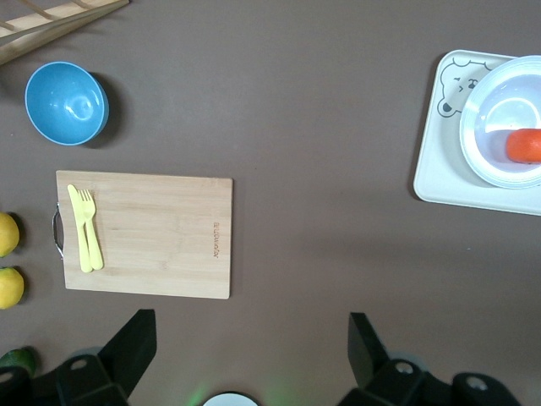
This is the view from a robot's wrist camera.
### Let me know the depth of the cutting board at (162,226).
62.0 centimetres

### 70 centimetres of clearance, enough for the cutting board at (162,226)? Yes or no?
yes

